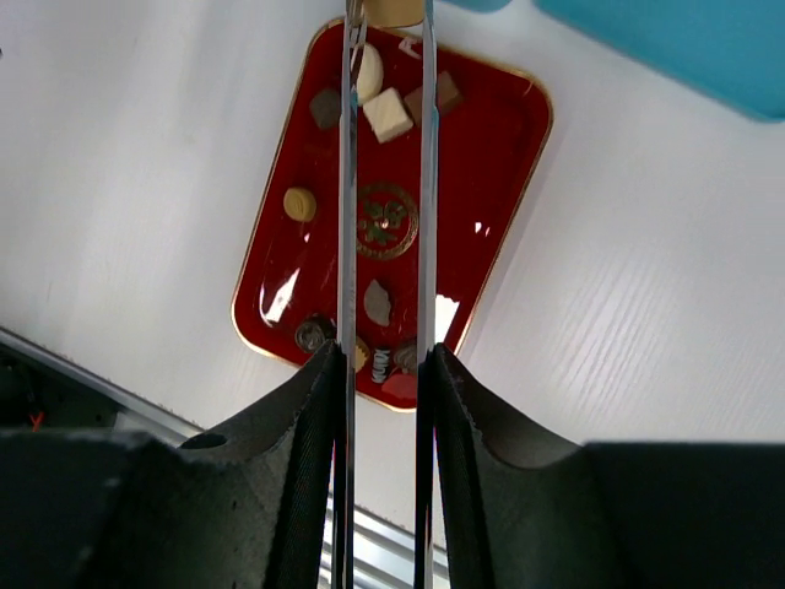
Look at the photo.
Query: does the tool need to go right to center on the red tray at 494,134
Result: Yes
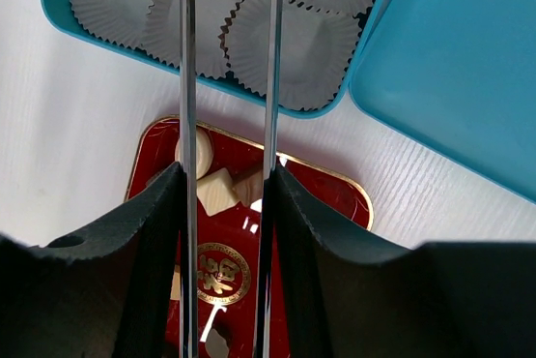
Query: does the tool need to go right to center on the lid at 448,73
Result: Yes
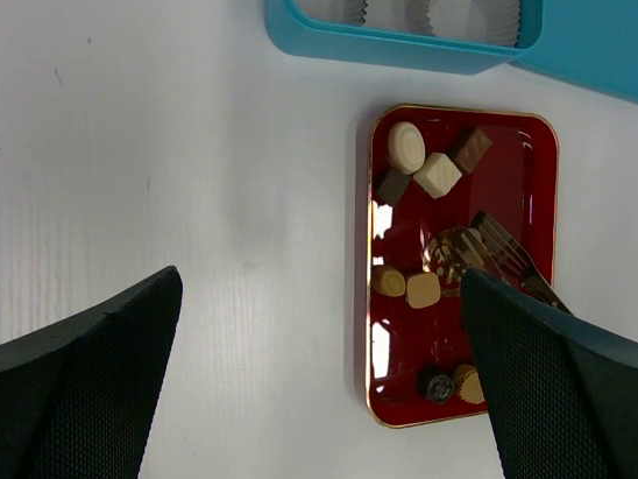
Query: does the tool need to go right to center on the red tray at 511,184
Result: Yes
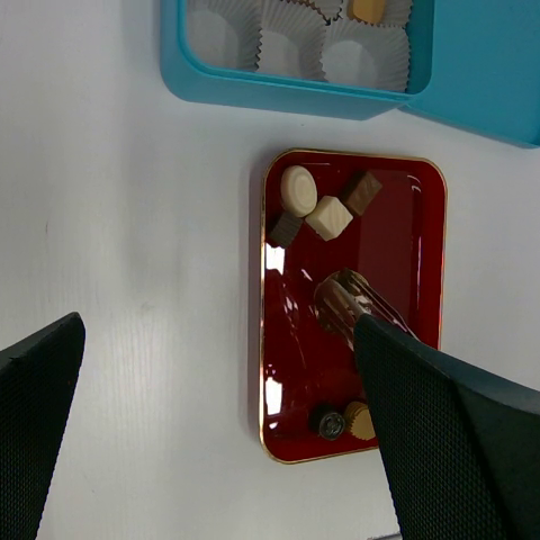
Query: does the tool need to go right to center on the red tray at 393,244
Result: Yes
